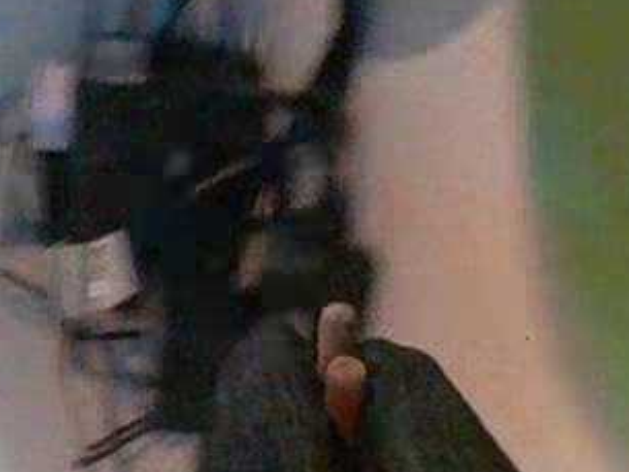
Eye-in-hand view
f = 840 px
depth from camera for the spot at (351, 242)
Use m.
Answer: 0.305
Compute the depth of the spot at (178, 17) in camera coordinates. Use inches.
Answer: 20.8
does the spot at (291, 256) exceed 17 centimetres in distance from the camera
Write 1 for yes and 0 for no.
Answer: 1
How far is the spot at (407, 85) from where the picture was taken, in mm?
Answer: 269
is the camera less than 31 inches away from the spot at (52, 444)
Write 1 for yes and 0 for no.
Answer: 1
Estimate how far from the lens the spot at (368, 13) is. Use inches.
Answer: 12.3
